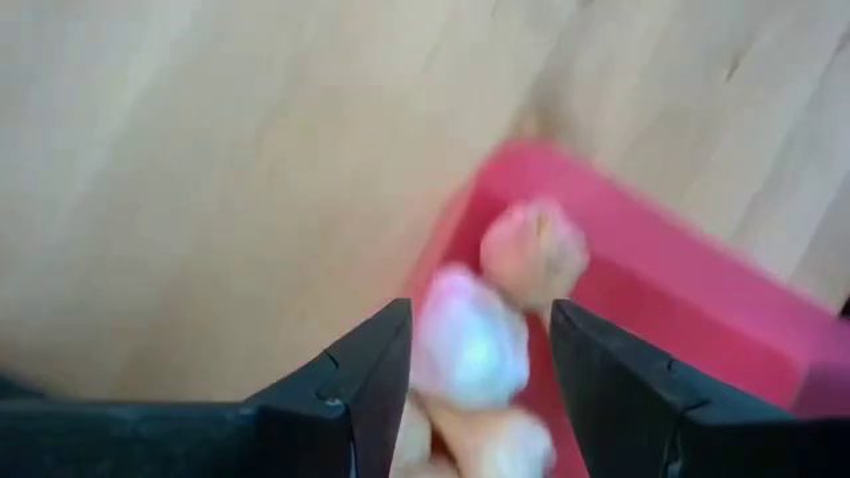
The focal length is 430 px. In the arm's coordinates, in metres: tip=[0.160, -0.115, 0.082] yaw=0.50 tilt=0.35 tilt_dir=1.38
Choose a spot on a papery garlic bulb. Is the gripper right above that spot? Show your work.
Papery garlic bulb: pixel (500, 445)
Spot straight below the gripper: (404, 266)
Error right in the picture ~ 0.030 m
Error up in the picture ~ -0.068 m
Picture right, in the arm's axes = (cos(yaw), sin(yaw)) = (cos(0.50), sin(0.50)) = (0.878, 0.479)
Picture up, in the arm's axes = (-sin(yaw), cos(yaw)) = (-0.479, 0.878)
Move = error right * picture right + error up * picture up = 0.030 * (0.878, 0.479) + (-0.068) * (-0.479, 0.878) = (0.059, -0.045) m
Target = tip + move = (0.160, -0.115) + (0.059, -0.045) = (0.219, -0.160) m
Length of the move = sqrt(0.059**2 + (-0.045)**2) = 0.074 m
Lined up (within 0.02 m)? 0.074 >= 0.02, so no
